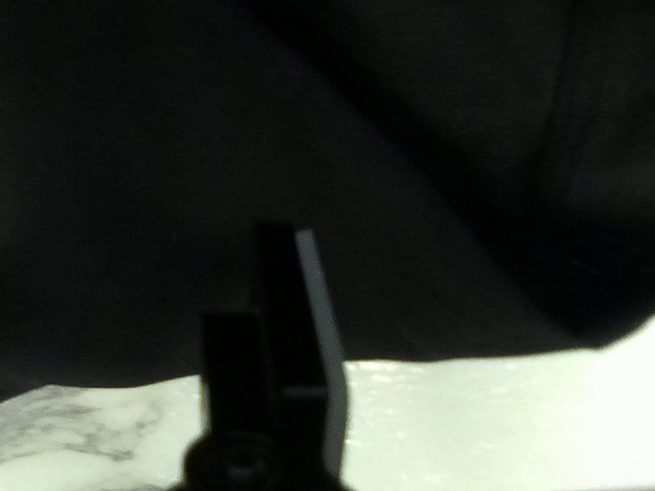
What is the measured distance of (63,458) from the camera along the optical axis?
307 mm

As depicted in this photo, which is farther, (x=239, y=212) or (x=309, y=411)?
(x=239, y=212)

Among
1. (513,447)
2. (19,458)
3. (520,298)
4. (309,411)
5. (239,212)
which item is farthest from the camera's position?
(19,458)

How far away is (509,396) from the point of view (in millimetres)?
242

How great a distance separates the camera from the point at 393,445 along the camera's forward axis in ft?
0.858

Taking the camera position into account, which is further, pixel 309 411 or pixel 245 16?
pixel 245 16

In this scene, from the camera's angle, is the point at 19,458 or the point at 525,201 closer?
the point at 525,201

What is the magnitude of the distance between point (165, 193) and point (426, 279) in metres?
0.061

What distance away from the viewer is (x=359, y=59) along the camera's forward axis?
0.206m

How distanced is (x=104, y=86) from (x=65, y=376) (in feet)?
0.258

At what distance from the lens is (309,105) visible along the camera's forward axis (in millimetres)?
204

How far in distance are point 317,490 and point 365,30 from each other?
12.2 cm

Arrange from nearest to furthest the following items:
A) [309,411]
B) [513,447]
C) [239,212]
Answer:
[309,411] < [239,212] < [513,447]

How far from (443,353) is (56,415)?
13.2cm

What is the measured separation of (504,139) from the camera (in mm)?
208

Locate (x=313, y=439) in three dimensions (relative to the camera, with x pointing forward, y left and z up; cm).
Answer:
(10.9, 0.2, -2.0)

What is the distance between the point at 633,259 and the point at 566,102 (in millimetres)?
32

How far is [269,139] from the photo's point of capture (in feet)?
0.696

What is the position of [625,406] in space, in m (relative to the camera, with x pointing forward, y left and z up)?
(0.234, -0.063, -0.035)

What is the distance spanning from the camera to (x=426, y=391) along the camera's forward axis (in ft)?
0.816

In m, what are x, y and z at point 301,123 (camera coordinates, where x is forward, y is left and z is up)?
(0.207, 0.005, 0.024)

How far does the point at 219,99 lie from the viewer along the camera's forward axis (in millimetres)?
213

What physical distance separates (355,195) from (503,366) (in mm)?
57
